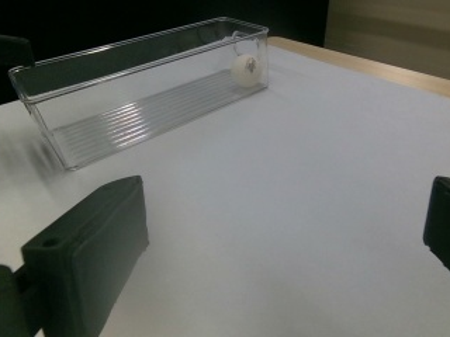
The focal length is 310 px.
Which of these two is further from the camera: the bin, the ball?

The ball

In the real world, how long is the bin in centimeters?

About 24.8 centimeters

